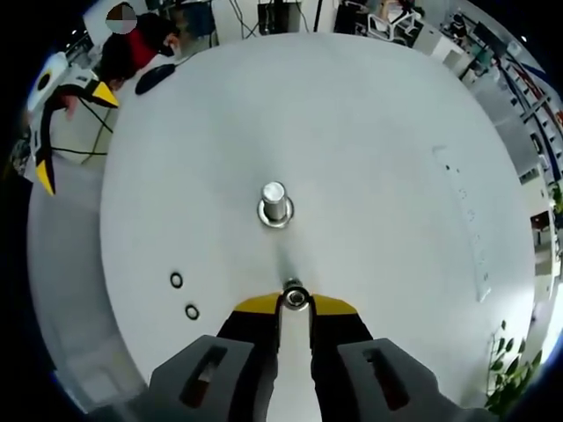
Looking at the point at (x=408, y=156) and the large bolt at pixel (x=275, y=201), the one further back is the point at (x=408, y=156).
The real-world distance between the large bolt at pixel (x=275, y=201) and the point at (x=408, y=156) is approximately 8.7 inches.
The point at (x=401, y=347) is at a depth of 6.3 inches.
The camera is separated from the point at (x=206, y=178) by 8.2 inches.
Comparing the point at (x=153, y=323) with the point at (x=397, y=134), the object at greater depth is the point at (x=397, y=134).
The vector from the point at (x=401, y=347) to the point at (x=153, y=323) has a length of 12.4 inches.
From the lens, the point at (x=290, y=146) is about 8.7 inches away.
